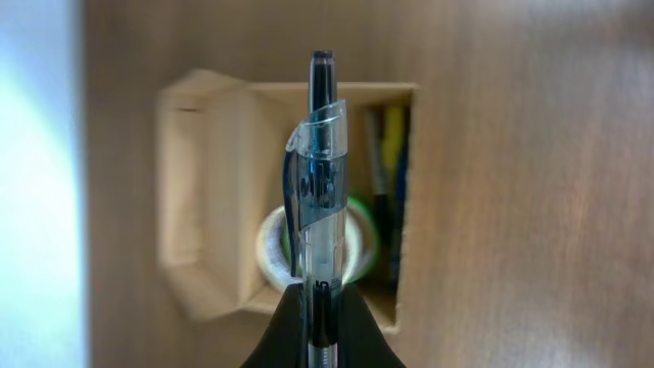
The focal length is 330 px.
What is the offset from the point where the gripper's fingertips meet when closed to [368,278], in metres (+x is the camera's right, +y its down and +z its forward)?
(0.044, 0.066, 0.259)

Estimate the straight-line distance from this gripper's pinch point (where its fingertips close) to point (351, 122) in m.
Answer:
0.271

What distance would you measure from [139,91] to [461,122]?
370 millimetres

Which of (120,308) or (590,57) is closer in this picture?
(590,57)

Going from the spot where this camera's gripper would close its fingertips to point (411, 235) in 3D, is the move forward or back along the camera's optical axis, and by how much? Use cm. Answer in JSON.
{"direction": "forward", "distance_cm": 25.0}

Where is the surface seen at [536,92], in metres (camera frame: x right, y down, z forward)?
(0.194, -0.086, 0.306)

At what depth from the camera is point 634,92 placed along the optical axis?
28.9 cm

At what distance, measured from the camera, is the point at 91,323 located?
456mm

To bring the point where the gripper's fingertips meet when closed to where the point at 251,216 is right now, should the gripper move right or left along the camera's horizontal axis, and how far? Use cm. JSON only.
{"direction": "left", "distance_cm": 8.5}

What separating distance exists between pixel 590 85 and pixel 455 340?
0.278 metres

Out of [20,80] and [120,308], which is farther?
[120,308]

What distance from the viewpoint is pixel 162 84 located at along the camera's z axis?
0.391 metres

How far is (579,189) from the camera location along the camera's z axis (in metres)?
0.306

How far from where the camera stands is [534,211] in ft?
1.038

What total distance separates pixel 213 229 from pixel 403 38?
0.298 meters

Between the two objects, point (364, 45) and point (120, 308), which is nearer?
point (364, 45)

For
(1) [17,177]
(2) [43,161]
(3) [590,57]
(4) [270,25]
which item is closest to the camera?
(3) [590,57]

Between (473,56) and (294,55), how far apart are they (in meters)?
0.179

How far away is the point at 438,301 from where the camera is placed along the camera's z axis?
0.346 m

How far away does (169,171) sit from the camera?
15.42 inches

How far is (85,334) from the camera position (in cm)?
46.1

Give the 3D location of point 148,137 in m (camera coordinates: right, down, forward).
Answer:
(-0.219, -0.058, 0.404)

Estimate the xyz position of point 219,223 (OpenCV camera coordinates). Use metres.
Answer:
(-0.129, 0.046, 0.393)

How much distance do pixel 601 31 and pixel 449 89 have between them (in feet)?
0.441

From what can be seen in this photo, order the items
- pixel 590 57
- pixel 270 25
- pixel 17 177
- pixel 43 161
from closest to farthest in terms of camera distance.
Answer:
pixel 590 57, pixel 270 25, pixel 17 177, pixel 43 161

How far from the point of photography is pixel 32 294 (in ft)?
1.310

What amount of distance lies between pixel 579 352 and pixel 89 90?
24.57 inches
